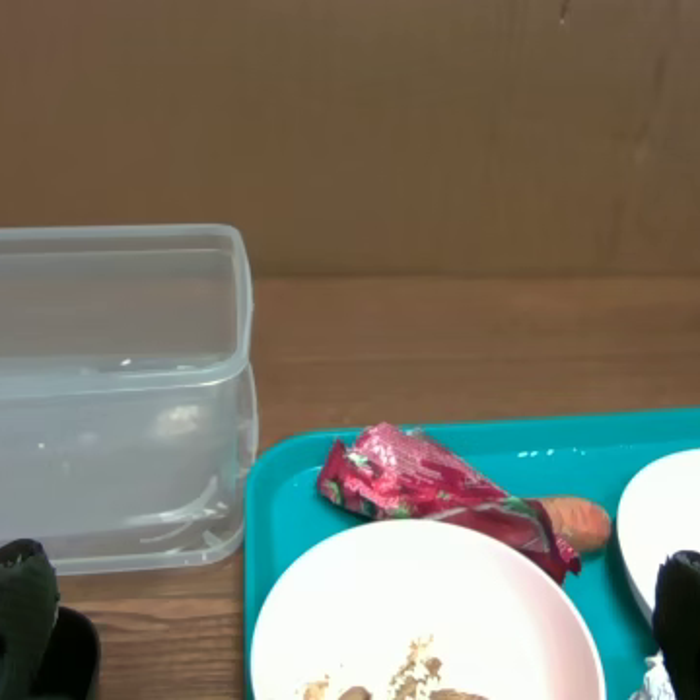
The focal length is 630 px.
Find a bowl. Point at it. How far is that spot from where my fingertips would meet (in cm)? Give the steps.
Where the fingertips would meet: at (351, 575), depth: about 9.5 cm
Bowl: at (409, 595), depth: about 26.7 cm
Ahead = object depth - fingertip depth = 26.7 - 9.5 = 17.2 cm
Right of the fingertips: about 2.3 cm
Down from the fingertips: about 7.0 cm
Total distance = sqrt(ahead^2 + right^2 + down^2) = sqrt(17.2^2 + 2.3^2 + 7.0^2) = 18.7 cm
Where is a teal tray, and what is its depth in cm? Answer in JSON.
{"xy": [578, 455], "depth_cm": 38.7}
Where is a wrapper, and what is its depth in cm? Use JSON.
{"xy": [391, 477], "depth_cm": 32.6}
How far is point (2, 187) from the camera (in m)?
0.543
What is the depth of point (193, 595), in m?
0.290
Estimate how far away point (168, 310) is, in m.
0.432
